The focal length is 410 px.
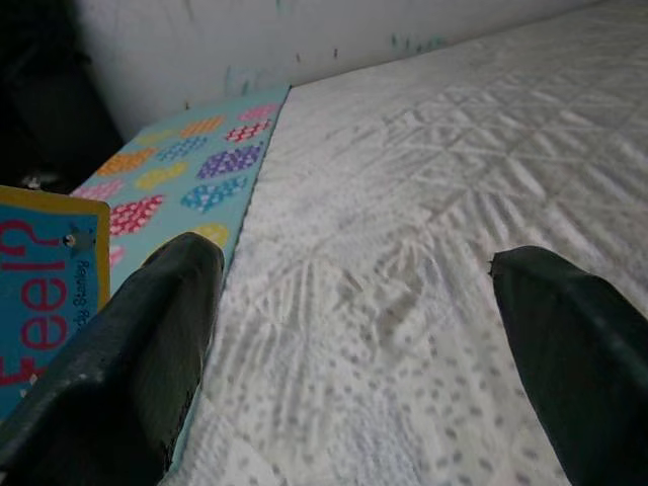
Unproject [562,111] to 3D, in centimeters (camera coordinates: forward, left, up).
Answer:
(64.9, -37.7, 19.8)

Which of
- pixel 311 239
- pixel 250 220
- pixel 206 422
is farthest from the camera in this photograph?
pixel 250 220

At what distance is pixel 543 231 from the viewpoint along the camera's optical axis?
418 mm

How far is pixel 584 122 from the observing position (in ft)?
1.968

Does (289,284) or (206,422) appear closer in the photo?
(206,422)

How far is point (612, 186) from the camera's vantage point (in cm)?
45.1

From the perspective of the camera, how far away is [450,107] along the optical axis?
0.795 metres

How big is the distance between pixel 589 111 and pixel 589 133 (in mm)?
80

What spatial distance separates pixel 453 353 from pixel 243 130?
0.856 meters

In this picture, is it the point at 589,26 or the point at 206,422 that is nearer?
the point at 206,422

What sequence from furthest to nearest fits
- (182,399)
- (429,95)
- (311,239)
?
(429,95), (311,239), (182,399)

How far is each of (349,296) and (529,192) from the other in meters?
0.251

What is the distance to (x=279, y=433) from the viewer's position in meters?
0.306

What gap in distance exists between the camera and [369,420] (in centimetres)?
29.7

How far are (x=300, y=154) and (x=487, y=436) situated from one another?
63.2 centimetres

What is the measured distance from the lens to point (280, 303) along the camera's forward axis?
0.438m

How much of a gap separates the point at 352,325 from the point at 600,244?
241 mm

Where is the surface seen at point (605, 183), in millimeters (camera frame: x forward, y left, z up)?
(459, -315, 60)

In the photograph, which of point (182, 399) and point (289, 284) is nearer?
point (182, 399)

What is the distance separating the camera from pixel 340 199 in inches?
23.63

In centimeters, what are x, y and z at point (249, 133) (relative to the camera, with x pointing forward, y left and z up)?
(100.0, 18.1, 25.3)

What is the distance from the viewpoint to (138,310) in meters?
0.064

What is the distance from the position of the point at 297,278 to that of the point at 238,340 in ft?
0.322
